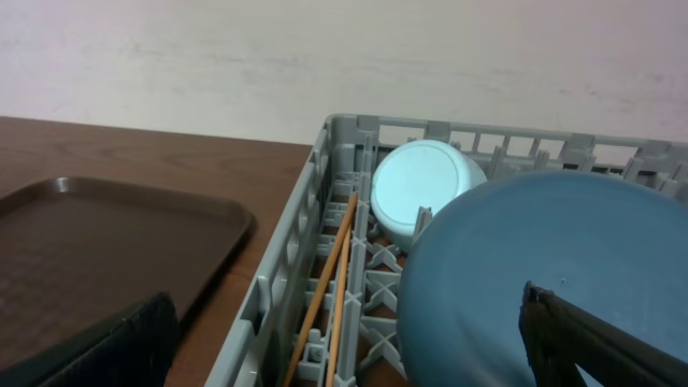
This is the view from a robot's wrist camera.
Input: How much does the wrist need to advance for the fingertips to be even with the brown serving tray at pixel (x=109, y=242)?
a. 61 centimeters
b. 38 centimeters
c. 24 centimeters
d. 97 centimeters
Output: c.
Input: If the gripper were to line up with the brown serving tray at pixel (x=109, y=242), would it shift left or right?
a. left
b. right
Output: a.
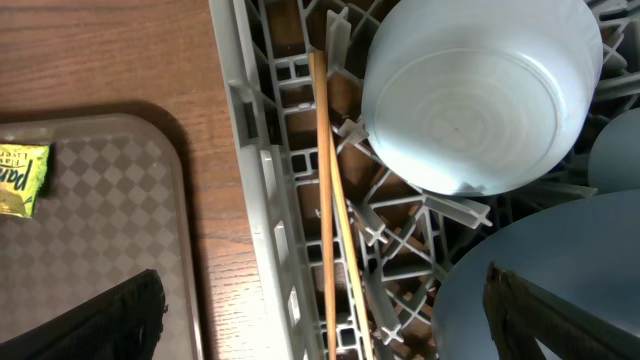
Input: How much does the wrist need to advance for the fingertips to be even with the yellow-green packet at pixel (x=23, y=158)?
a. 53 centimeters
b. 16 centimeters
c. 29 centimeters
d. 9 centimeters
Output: b.
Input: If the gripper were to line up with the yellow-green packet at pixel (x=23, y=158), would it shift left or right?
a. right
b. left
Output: b.
